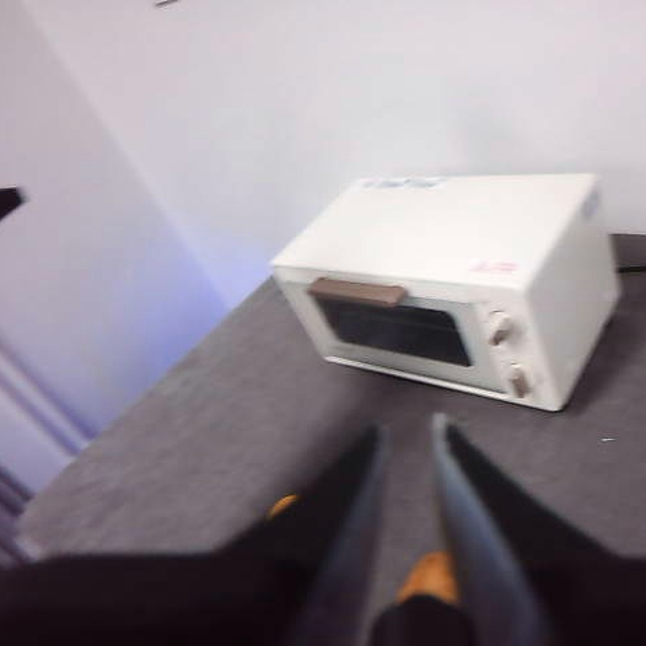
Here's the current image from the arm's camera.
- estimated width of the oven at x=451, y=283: 26.0 cm.
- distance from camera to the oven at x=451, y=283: 60.3 cm.
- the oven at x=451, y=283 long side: 42.5 cm.
